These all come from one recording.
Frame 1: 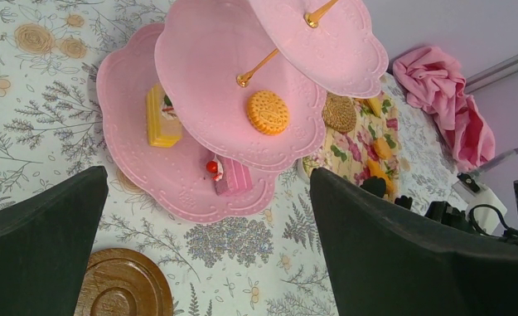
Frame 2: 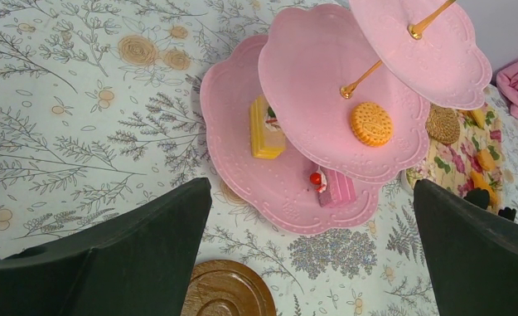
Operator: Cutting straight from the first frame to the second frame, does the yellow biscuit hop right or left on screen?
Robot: right
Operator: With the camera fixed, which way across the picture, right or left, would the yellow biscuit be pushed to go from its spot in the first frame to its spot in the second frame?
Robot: right
